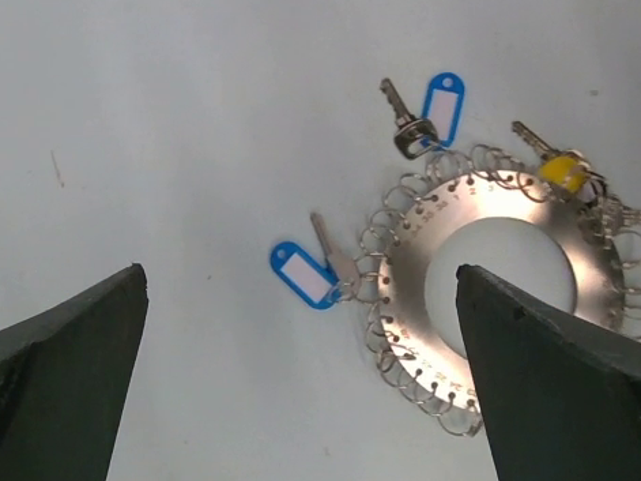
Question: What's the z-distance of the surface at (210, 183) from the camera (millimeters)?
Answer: 329 millimeters.

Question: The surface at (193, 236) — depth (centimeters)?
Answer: 32.8 centimeters.

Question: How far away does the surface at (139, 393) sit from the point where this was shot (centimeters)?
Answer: 32.5 centimeters.

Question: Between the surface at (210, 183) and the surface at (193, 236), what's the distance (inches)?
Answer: 1.4 inches.

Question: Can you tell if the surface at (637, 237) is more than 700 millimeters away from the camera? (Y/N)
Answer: N.

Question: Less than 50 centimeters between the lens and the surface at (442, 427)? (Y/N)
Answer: Y.

